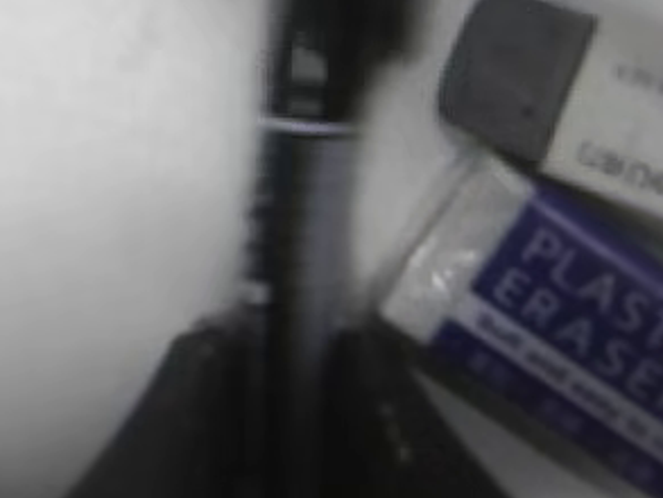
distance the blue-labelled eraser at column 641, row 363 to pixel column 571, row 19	0.033 m.
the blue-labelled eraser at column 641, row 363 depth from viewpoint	0.109 m.
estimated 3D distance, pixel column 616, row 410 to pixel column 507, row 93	0.031 m.
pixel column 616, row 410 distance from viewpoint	0.110 m.
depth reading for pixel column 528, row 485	0.124 m.
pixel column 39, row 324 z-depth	0.118 m.
